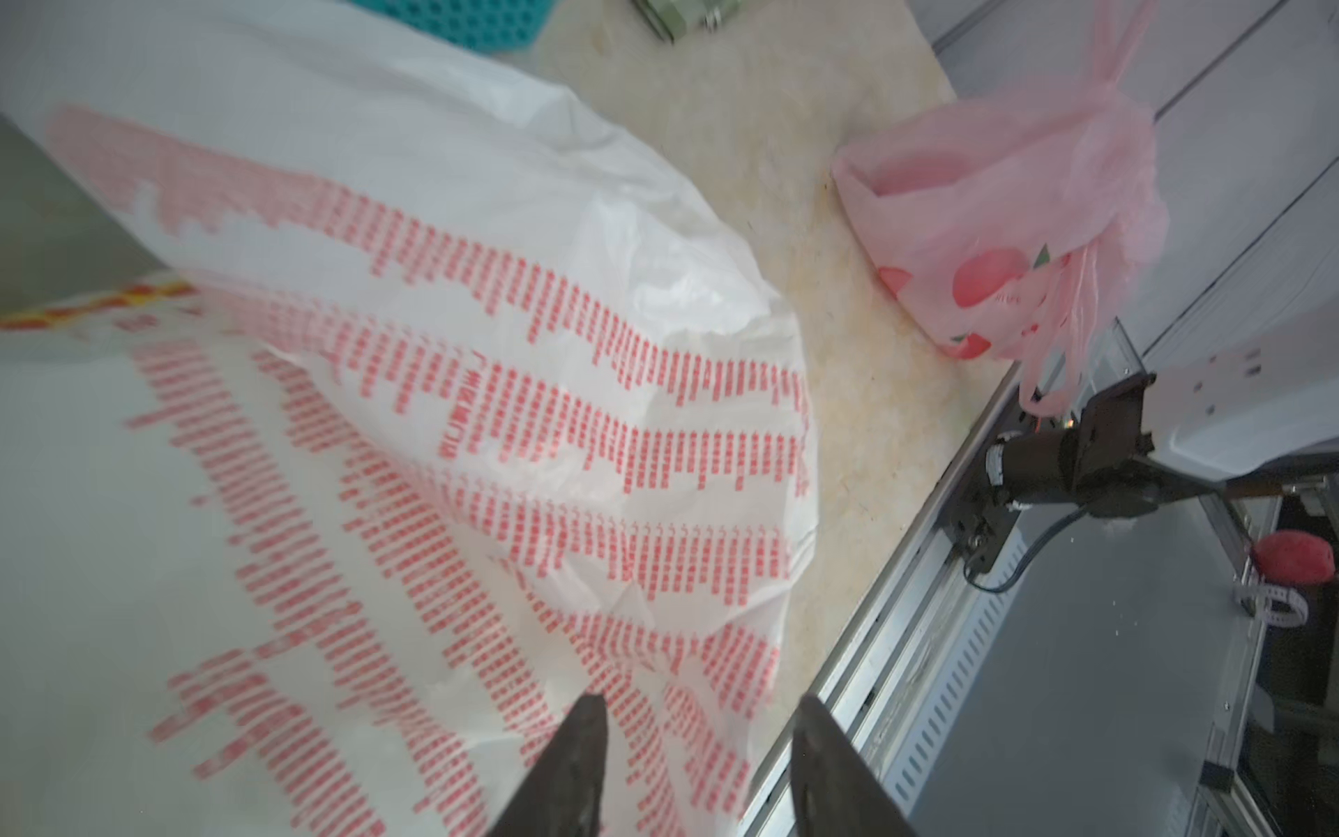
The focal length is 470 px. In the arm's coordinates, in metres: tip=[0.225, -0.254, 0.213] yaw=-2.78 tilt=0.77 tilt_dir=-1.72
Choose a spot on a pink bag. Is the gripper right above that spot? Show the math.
Pink bag: at (1006, 210)
Where the gripper would land: (540, 593)
Error right in the picture ≈ 0.278 m
Error up in the picture ≈ 0.232 m
Picture right, in the arm's axes = (cos(yaw), sin(yaw)) = (cos(-2.78), sin(-2.78)) = (-0.935, -0.354)
Picture up, in the arm's axes = (-sin(yaw), cos(yaw)) = (0.354, -0.935)
Move = error right · picture right + error up · picture up = 0.278 · (-0.935, -0.354) + 0.232 · (0.354, -0.935) = (-0.178, -0.315) m
Goal = tip + move = (0.225, -0.254) + (-0.178, -0.315) = (0.047, -0.569) m
Length of the move = √((-0.178)² + (-0.315)²) = 0.362 m
Lined up (within 0.02 m)? 0.362 ≥ 0.02, so no
